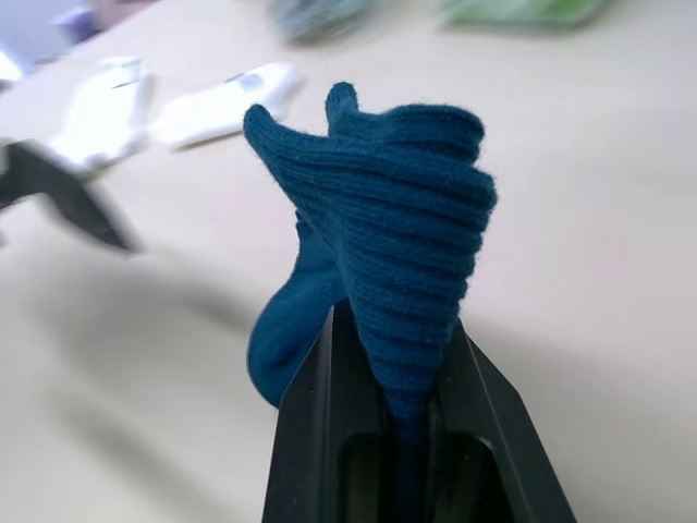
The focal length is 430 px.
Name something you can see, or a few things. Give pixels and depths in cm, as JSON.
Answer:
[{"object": "navy knit", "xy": [387, 252], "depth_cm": 5.9}]

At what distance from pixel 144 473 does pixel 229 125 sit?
0.296 metres

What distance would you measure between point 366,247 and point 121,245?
0.154 metres

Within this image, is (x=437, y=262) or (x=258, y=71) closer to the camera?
(x=437, y=262)

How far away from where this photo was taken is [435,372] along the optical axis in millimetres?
63

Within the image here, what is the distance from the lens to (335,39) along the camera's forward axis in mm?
483

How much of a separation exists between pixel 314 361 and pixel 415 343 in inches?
0.65

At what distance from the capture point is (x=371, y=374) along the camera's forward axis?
0.208 feet

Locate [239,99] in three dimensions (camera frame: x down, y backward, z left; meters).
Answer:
(-0.158, -0.415, 0.106)

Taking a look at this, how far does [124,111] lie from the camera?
0.466 meters

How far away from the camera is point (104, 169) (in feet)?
1.295

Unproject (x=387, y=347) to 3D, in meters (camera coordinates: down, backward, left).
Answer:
(0.012, -0.062, -0.006)

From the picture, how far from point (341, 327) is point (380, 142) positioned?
0.031 m

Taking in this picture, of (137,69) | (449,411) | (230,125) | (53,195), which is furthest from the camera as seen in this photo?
(137,69)

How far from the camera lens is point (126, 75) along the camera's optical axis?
534 millimetres

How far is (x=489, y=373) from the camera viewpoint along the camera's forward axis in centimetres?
6.5

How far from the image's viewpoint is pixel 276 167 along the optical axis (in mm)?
71

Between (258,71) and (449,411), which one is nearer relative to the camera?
(449,411)
